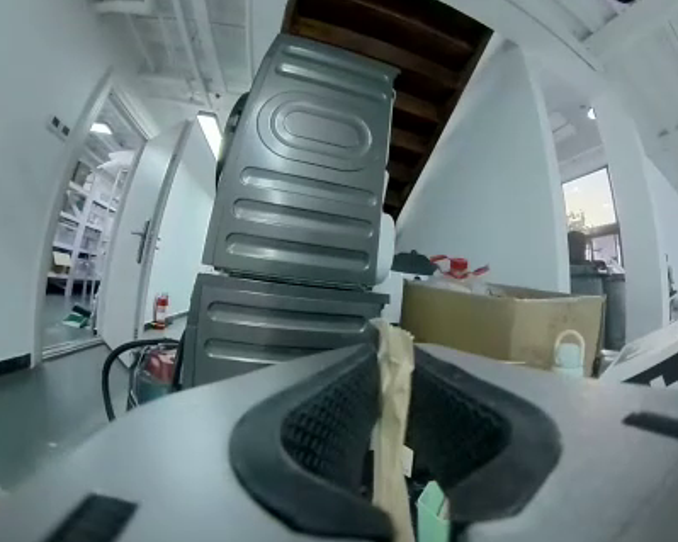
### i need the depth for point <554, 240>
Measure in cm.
It's about 86.6 cm away.

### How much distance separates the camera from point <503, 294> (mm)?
I'd say 1077 mm.

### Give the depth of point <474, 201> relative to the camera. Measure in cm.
I'd say 141.4 cm.

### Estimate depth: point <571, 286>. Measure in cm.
Depth: 99.9 cm.

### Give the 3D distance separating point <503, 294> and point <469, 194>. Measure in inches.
Around 29.0 in.

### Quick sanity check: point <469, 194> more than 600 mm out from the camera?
yes

